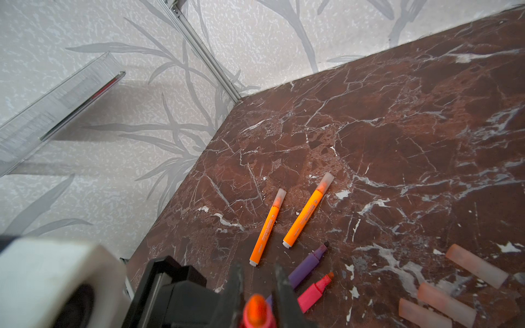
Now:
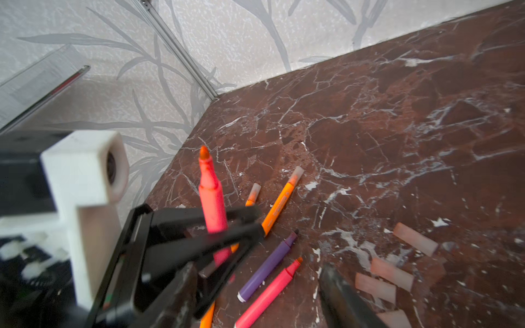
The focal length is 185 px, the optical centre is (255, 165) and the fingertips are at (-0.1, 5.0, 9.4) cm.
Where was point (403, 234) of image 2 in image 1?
[460, 258]
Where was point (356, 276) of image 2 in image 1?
[399, 302]
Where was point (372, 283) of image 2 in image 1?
[419, 312]
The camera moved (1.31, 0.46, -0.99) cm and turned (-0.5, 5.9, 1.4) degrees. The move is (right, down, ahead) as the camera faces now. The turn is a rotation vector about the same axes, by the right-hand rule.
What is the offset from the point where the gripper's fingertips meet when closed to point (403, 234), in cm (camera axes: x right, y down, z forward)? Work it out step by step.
Match in image 1: (460, 258)
Lens distortion: small
With the camera's turn undone = (460, 258) rotated by (0.5, -5.9, -1.4) degrees = (423, 243)
Disparity in x = 423 - 403 = 20 px
Pixels from centre = 423 - 255 = 168 px
Depth = (focal length * move right - pixels from centre * move ahead) / disparity = (185 * 1.31 - 168 * (-0.99)) / 20 = (242.35 - (-166.32)) / 20 = 408.67 / 20 = 20.4 cm
Right of the camera: about 16.4 cm
Down from the camera: about 7.2 cm
From the fingertips = (right, down, depth) - fingertips = (16.4, 7.2, 20.4) - (-0.1, 5.0, 9.4) = (16.5, 2.2, 11.0) cm
Between the fingers? no
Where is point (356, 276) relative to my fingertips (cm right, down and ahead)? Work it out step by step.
Match in image 1: (399, 302)
Lens distortion: small
With the camera's turn undone = (399, 302) rotated by (0.5, -5.9, -1.4) degrees = (373, 287)
Disparity in x = 373 - 356 = 17 px
Pixels from centre = 373 - 255 = 118 px
Depth = (focal length * move right - pixels from centre * move ahead) / disparity = (185 * 1.31 - 118 * (-0.99)) / 17 = (242.35 - (-116.82)) / 17 = 359.17 / 17 = 21.1 cm
Right of the camera: about 11.6 cm
Down from the camera: about 11.9 cm
From the fingertips = (right, down, depth) - fingertips = (11.6, 11.9, 21.1) - (-0.1, 5.0, 9.4) = (11.7, 6.9, 11.7) cm
Between the fingers? no
